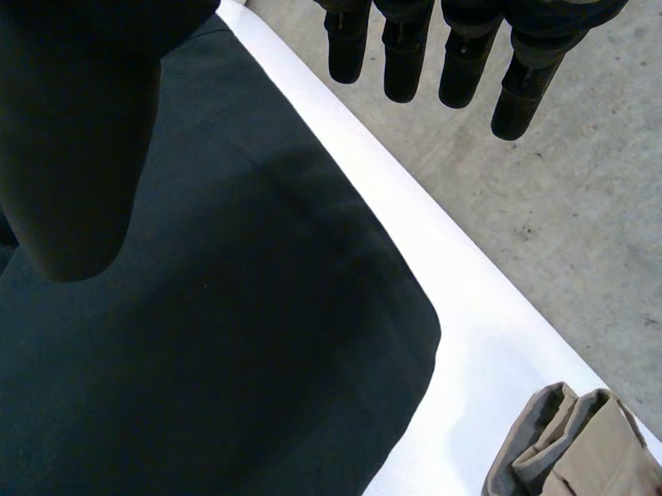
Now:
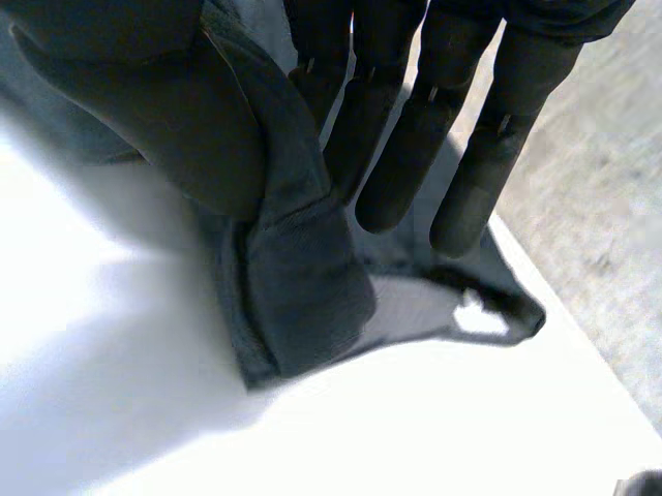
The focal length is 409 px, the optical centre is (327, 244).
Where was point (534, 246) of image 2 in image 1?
[471, 224]
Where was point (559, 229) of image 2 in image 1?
[488, 208]
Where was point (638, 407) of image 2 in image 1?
[568, 342]
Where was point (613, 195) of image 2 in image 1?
[525, 174]
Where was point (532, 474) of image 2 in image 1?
[451, 404]
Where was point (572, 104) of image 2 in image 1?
[482, 102]
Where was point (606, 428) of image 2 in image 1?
[529, 363]
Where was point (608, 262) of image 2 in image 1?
[529, 230]
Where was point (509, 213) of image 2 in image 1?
[447, 199]
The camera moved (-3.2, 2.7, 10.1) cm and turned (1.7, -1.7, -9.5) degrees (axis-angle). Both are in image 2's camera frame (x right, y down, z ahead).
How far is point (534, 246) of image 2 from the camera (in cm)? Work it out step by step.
In image 1: (471, 224)
Lens distortion: small
Corrected for the turn = (471, 224) rotated by (-1.7, 1.7, 9.5) degrees = (485, 261)
Parallax in x = 485 − 534 = -49 px
Pixels from centre = 485 − 327 = 158 px
Depth = (focal length × move right − pixels from centre × move ahead) ÷ parallax = (409 × (-3.2) − 158 × 10.1) ÷ (-49) = (-1308.8 − 1595.8) ÷ (-49) = -2904.6 ÷ (-49) = 59.3 cm
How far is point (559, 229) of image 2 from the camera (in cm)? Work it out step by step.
In image 1: (488, 208)
Lens distortion: small
Corrected for the turn = (488, 208) rotated by (-1.7, 1.7, 9.5) degrees = (505, 248)
Parallax in x = 505 − 559 = -54 px
Pixels from centre = 505 − 327 = 178 px
Depth = (focal length × move right − pixels from centre × move ahead) ÷ parallax = (409 × (-3.2) − 178 × 10.1) ÷ (-54) = (-1308.8 − 1797.8) ÷ (-54) = -3106.6 ÷ (-54) = 57.5 cm
